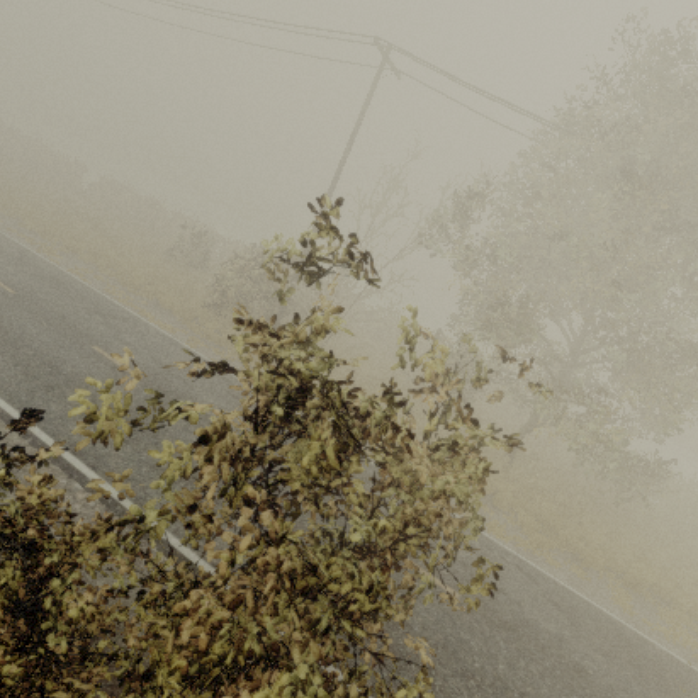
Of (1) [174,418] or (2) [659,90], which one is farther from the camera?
(2) [659,90]

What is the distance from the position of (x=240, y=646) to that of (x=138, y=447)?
755 centimetres

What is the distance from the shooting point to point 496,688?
8.62 meters

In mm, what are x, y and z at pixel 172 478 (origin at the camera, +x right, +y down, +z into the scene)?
(-1479, 1104, 4543)

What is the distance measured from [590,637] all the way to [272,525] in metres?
10.4

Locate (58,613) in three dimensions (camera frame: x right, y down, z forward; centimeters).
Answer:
(-252, 232, 462)

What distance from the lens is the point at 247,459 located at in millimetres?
4210

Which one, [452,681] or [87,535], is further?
[452,681]

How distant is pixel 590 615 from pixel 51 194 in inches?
1336

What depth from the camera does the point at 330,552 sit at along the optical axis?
18.2 feet

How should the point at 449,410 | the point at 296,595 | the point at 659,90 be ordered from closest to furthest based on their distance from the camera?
the point at 296,595 → the point at 449,410 → the point at 659,90

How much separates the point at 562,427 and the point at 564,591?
5.43 metres

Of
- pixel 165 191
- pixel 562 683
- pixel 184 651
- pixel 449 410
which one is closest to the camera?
pixel 184 651

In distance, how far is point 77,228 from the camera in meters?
27.6

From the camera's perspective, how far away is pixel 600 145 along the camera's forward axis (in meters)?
16.1

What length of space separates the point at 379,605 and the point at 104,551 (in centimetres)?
232

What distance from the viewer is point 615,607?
1334 cm

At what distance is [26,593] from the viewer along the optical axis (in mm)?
4305

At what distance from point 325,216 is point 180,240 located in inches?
1042

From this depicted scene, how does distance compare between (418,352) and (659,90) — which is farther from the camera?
(418,352)
